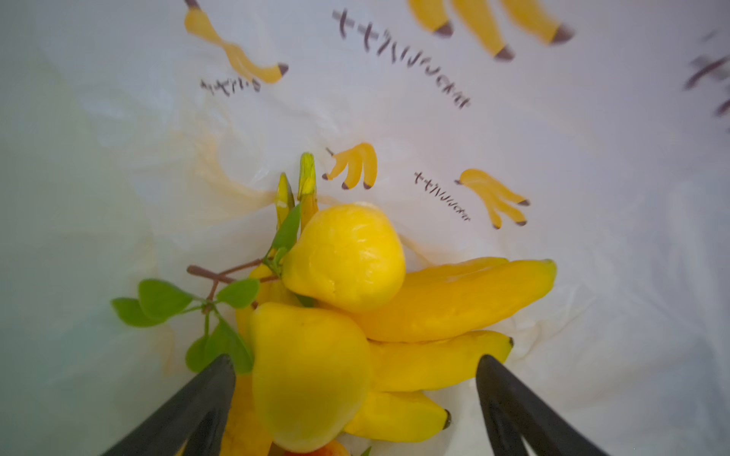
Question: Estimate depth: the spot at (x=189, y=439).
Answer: 0.078m

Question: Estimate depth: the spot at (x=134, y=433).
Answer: 0.061m

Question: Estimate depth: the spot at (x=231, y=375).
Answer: 0.091m

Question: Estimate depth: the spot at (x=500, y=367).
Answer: 0.085m

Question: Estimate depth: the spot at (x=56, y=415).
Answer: 0.164m

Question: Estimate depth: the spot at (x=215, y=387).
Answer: 0.080m

